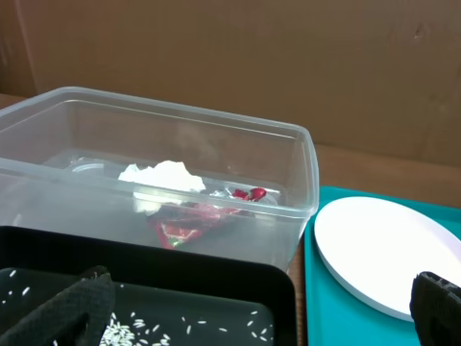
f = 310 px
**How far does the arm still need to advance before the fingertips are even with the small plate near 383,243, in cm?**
Estimated 23.0 cm.

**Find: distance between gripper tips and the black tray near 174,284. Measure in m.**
The fingertips are 0.207 m from the black tray near 174,284.

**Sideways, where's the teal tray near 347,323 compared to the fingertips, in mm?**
It's 75 mm to the right.

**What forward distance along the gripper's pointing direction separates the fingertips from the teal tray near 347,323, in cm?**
About 12.1 cm.

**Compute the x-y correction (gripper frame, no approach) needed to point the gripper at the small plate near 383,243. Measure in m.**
To line the gripper up with the small plate near 383,243 in its own frame, it should move 0.144 m to the right and 0.169 m down.

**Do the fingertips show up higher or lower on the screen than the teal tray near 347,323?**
The fingertips are higher in the picture.

